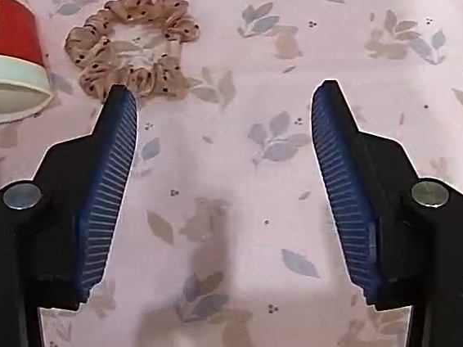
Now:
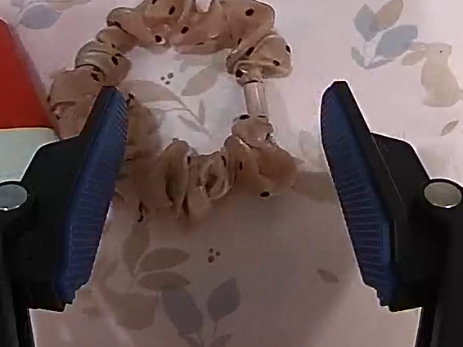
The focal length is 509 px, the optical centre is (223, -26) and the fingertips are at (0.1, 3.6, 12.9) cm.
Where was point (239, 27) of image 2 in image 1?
[169, 12]
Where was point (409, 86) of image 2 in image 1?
[267, 47]
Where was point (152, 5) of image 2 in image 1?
out of view
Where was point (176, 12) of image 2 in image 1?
[140, 3]
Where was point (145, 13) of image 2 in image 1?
[124, 3]
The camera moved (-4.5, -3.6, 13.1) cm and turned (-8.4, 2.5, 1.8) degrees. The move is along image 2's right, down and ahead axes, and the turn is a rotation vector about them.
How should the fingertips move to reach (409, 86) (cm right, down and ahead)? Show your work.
Match in image 1: (267, 47)
Lens distortion: significant, but it mostly cancels in the depth
With the camera's turn undone = (267, 47) rotated by (8.4, -2.5, -1.8) degrees = (245, -29)
Parallax in x = 245 - 409 = -164 px
Pixels from centre = 245 - 223 = 22 px
Depth = (focal length * move right - pixels from centre * move ahead) / parallax = (509 * (-4.5) - 22 * 13.1) / (-164) = (-2290.5 - 288.2) / (-164) = -2578.7 / (-164) = 15.7 cm
Right of the camera: about 6.1 cm
Down from the camera: about 3.7 cm
From the fingertips = (right, down, depth) - fingertips = (6.1, 3.7, 15.7) - (0.1, 3.6, 12.9) = (6.0, 0.1, 2.8) cm
Would the fingertips close on that exact spot? no
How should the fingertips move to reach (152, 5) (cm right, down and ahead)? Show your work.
Match in image 1: out of view, so can't triangulate
Estimated depth: about 16.2 cm
Right of the camera = (x - centre x) * depth / focal length = (152 - 223) * 16.2 / 509 = -2.3 cm
Down from the camera = (y - centre y) * depth / focal length = (5 - (-26)) * 16.2 / 509 = 1.0 cm
From the fingertips = (right, down, depth) - fingertips = (-2.3, 1.0, 16.2) - (0.1, 3.6, 12.9) = (-2.4, -2.6, 3.3) cm
Would the fingertips close on that exact spot? no
